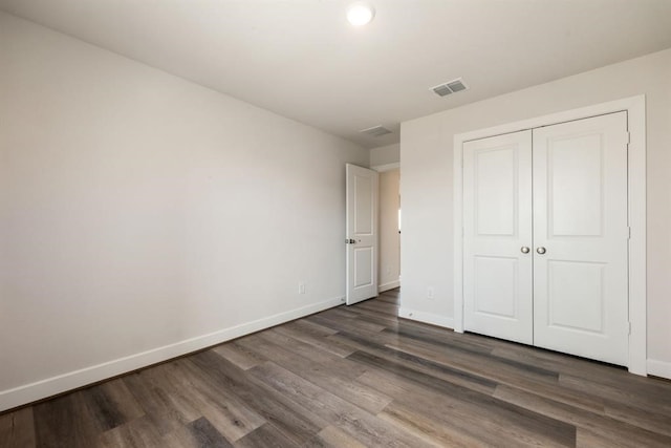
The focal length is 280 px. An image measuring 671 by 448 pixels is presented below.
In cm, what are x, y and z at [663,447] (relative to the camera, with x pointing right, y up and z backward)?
(173, -118, -149)

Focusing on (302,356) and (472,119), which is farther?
(472,119)

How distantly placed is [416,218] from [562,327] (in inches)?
68.7

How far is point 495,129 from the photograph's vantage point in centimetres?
294

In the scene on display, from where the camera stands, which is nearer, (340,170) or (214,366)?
(214,366)

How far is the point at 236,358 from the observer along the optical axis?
2.54m

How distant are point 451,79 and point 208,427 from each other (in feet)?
10.7

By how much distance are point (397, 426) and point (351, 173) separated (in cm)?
324

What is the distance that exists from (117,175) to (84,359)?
1.40m

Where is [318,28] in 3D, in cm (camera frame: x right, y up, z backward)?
(-12, 136, -197)

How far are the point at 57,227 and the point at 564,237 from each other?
4.10 meters

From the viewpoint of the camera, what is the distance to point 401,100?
303cm

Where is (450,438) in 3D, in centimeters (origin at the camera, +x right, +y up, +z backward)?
(64, -118, -156)

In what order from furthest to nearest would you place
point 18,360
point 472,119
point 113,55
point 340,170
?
point 340,170
point 472,119
point 113,55
point 18,360

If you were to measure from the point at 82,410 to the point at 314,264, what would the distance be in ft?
8.30

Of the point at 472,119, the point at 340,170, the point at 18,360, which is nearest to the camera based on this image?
the point at 18,360

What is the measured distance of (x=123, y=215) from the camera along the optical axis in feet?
7.46

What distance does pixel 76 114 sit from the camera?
6.79 ft

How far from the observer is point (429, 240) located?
342cm

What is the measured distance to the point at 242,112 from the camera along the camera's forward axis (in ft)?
10.2

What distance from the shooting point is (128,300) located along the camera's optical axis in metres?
2.30

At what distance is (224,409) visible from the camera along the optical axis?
1821 millimetres
